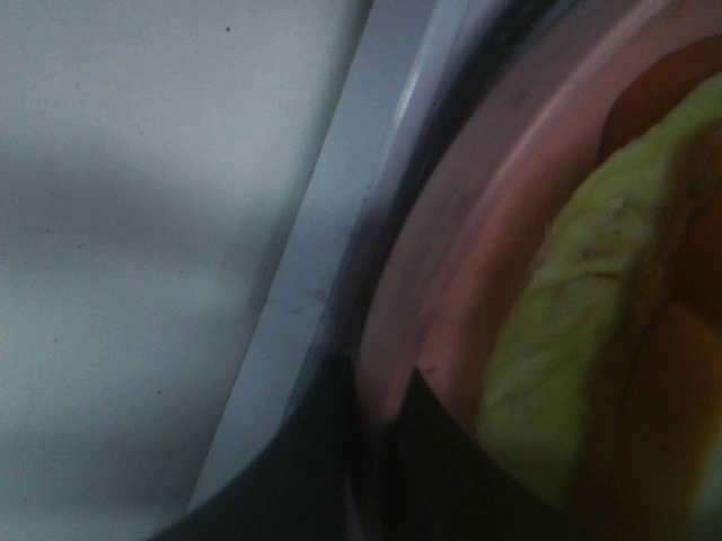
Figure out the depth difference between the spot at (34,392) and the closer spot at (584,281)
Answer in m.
0.053 m
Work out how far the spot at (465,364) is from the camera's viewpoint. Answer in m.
0.107 m
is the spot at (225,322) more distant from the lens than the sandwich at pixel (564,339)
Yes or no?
Yes
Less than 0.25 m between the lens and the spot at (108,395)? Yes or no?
Yes
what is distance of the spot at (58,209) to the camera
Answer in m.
0.146 m
